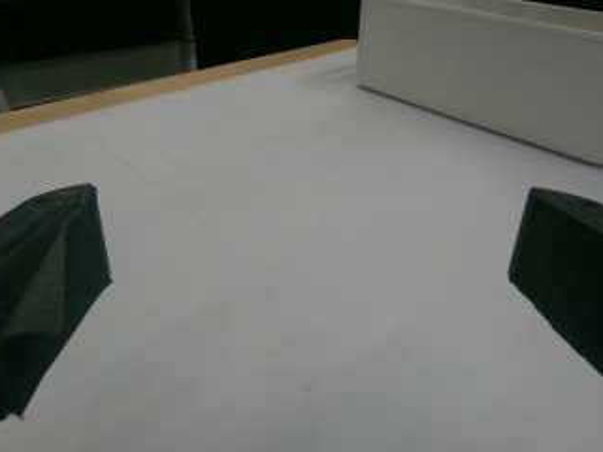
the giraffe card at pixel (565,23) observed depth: not in this picture
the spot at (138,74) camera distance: 1.750 m
